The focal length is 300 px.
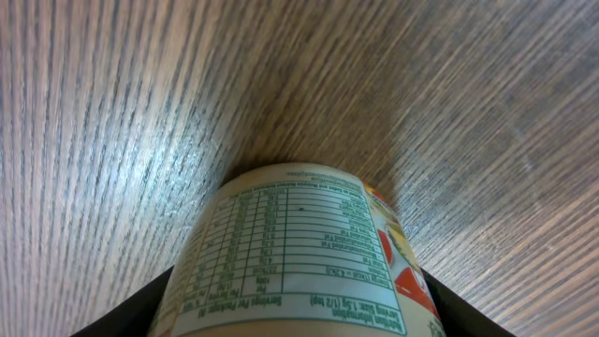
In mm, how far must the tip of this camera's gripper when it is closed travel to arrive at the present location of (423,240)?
47

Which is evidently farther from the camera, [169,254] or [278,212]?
[169,254]

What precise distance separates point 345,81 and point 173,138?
0.168 feet

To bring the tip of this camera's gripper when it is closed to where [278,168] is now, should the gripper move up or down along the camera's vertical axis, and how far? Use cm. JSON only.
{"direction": "up", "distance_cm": 3.4}

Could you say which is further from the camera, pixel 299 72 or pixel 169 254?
pixel 169 254

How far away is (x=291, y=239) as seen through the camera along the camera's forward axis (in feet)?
0.206

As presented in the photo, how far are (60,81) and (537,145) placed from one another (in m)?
0.133

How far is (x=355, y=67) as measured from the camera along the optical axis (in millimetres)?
77

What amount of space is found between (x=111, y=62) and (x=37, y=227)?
7.3cm

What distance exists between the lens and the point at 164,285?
76mm

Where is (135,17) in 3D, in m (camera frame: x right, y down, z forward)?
(-0.038, -0.036, 0.072)

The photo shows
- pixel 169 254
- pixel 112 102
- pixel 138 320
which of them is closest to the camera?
pixel 138 320

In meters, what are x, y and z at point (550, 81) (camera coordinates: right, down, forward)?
(0.065, -0.022, 0.077)

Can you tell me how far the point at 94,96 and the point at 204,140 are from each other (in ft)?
0.102

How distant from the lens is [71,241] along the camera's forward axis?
11.1 centimetres

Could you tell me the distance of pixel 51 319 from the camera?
0.137m

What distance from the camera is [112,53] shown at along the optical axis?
0.076 meters

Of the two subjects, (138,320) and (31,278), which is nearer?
(138,320)

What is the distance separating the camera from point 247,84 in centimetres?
7.9

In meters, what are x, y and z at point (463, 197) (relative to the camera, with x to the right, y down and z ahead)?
(0.053, 0.009, 0.096)

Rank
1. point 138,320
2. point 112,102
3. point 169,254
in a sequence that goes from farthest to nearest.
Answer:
point 169,254, point 112,102, point 138,320

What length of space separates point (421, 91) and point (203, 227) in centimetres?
6.6

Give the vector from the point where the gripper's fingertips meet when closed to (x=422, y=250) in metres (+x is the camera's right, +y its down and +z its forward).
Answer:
(0.046, -0.005, 0.014)

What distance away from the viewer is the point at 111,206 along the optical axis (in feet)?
0.335

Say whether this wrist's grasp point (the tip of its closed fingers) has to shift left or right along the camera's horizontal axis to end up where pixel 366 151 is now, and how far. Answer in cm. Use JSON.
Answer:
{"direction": "right", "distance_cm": 2.1}

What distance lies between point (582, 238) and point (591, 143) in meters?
0.039

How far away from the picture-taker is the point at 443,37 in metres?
0.072
